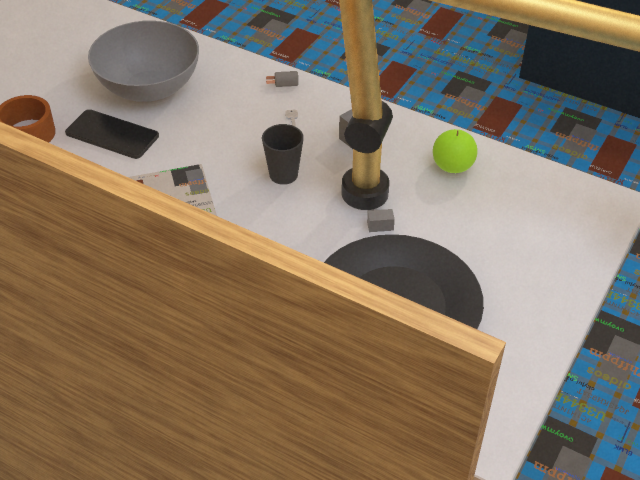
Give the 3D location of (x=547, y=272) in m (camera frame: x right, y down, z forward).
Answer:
(0.341, 0.049, 1.459)

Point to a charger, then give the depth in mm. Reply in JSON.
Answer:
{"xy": [284, 79], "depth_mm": 1748}

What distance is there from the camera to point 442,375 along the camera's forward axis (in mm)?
662

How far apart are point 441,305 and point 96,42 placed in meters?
0.796

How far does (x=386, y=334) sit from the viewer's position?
66.5 cm

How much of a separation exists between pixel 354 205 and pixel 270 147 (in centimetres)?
16.1

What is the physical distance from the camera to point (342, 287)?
66.8 cm

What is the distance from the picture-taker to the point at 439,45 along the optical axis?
3.043 m

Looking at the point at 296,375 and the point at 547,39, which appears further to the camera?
the point at 547,39

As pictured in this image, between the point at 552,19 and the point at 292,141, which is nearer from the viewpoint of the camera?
the point at 552,19

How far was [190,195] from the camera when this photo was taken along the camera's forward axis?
155.3 cm

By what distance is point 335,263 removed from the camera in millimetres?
1448

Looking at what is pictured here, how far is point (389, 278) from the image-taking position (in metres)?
1.443

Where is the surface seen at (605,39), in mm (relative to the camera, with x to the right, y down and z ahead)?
(374, -263, 1276)

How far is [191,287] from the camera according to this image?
0.759 m

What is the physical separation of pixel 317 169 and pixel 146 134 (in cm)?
30.2

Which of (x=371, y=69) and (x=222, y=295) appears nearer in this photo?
(x=222, y=295)

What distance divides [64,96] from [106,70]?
88 mm
